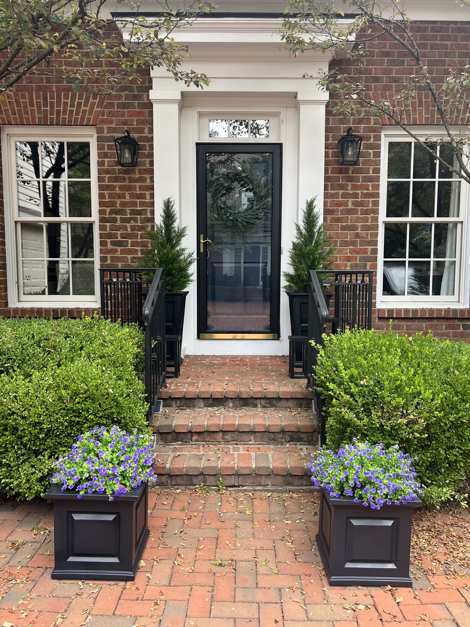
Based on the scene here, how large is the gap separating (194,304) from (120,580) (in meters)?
3.07

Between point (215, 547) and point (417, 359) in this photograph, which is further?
point (417, 359)

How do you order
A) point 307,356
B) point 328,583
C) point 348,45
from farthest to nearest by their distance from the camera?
1. point 348,45
2. point 307,356
3. point 328,583

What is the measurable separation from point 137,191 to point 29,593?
12.2ft

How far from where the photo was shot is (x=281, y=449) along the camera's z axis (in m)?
3.17

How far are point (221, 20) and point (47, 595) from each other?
15.1ft

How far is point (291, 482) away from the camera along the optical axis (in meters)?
2.95

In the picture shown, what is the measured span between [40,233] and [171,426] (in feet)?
9.84

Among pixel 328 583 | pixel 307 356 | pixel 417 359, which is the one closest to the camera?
pixel 328 583

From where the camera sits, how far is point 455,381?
8.29ft

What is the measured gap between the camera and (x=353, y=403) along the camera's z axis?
247cm

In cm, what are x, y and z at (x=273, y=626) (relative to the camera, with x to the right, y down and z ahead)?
(16, 132, 185)

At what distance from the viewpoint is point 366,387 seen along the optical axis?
2486 mm

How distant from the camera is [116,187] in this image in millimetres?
4699

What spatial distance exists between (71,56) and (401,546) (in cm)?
511

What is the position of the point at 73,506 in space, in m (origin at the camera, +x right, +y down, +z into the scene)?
(-0.77, 0.92, 2.09)

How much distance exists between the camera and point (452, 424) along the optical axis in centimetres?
246

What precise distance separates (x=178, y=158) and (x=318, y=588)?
3932mm

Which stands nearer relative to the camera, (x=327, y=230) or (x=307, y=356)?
(x=307, y=356)

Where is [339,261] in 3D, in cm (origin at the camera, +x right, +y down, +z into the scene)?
(114, -56, 479)

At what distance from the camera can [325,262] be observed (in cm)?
438

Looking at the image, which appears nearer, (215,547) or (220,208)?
(215,547)

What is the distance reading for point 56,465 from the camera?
2314 mm
